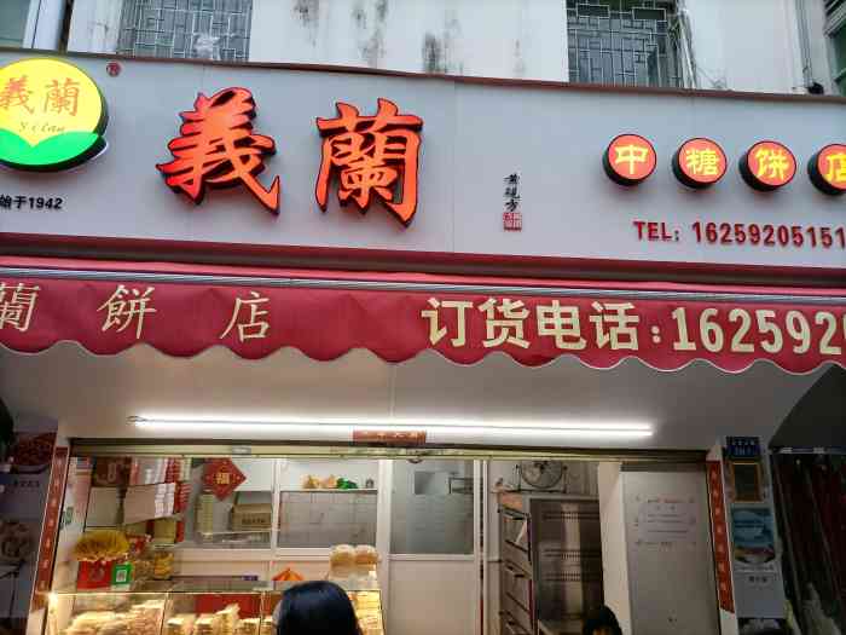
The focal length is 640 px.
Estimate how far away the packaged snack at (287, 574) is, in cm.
384.5
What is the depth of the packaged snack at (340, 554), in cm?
380.0
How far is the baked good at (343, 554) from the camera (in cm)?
380.0
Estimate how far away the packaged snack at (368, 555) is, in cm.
381.0
